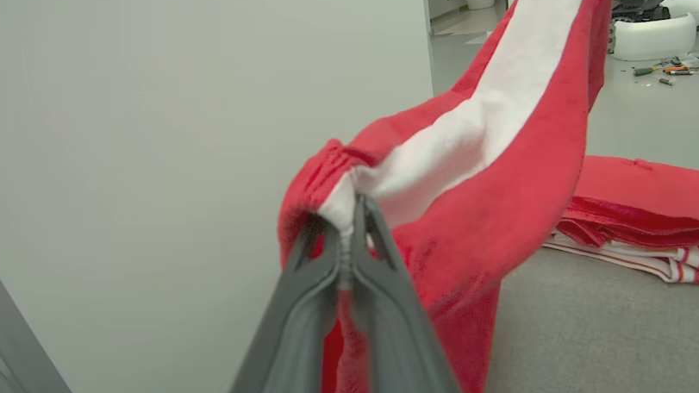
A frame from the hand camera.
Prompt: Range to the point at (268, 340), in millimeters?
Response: roughly 66 mm

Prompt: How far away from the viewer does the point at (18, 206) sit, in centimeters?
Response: roughly 40.5 cm

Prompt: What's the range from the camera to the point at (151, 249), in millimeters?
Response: roughly 527 mm

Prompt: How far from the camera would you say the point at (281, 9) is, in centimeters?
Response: roughly 64.4 cm

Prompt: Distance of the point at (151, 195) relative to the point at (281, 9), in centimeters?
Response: roughly 34.7 cm

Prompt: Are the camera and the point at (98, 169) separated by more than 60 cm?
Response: no

